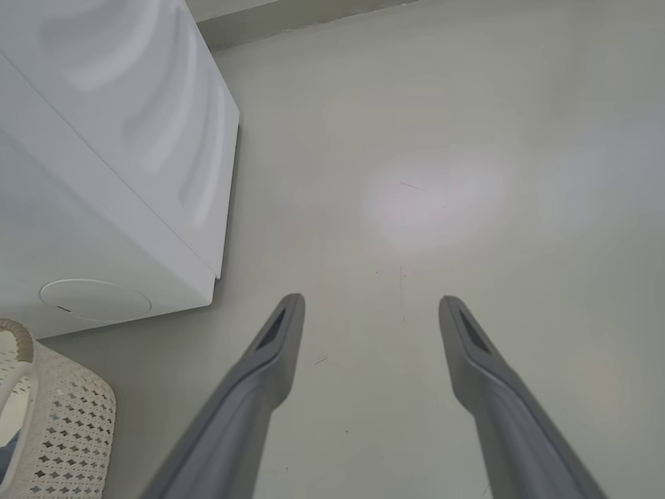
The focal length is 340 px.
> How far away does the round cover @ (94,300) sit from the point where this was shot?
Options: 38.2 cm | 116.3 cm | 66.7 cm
38.2 cm
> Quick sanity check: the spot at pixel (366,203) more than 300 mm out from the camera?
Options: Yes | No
Yes
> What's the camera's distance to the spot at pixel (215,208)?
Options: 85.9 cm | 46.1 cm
46.1 cm
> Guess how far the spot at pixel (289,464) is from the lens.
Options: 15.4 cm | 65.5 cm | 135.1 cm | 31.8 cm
31.8 cm
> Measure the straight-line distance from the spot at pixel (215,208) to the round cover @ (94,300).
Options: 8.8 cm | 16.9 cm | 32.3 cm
16.9 cm
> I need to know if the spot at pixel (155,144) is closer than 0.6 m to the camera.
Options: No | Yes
Yes
